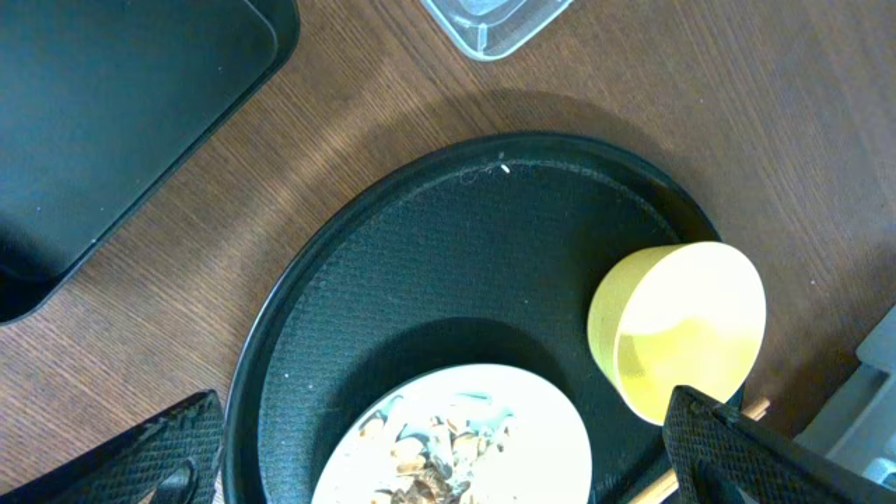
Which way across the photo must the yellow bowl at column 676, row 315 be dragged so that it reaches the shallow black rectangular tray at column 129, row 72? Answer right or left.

left

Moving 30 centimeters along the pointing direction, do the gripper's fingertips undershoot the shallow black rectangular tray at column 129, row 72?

no

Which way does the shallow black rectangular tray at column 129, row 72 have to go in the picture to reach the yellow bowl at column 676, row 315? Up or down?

down

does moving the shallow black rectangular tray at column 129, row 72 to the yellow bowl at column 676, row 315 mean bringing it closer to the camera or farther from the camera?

farther

